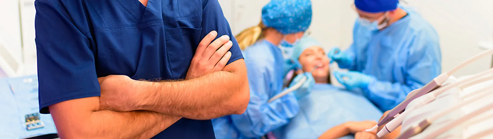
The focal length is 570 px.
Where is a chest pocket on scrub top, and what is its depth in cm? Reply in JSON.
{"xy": [182, 44], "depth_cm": 147.0}
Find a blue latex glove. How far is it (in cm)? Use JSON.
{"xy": [353, 79], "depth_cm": 242.4}
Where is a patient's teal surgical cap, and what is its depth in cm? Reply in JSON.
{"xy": [302, 48], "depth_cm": 258.0}
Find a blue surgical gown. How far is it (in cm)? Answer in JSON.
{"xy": [396, 59], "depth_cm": 238.2}
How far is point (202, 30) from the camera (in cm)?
149.1
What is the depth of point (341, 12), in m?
3.507
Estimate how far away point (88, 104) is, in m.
1.351
